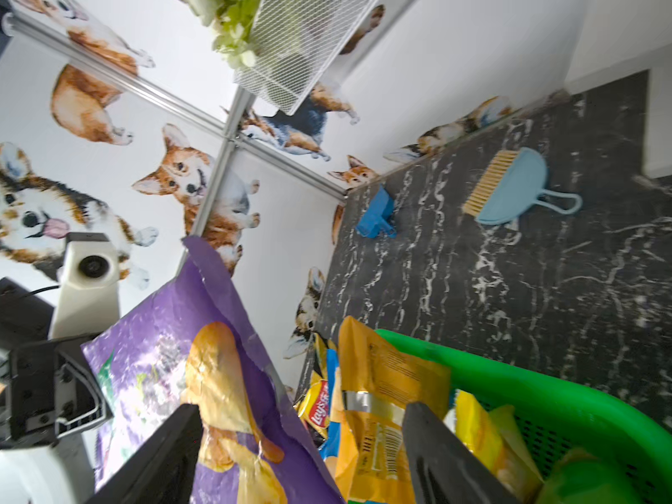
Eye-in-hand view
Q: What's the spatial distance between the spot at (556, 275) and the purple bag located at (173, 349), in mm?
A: 442
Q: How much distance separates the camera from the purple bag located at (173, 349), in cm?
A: 15.6
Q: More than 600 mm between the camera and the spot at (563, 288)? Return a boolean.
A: False
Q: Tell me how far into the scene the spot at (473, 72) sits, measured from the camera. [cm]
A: 50.8
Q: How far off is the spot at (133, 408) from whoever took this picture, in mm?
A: 160
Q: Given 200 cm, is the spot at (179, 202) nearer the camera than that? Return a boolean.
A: True
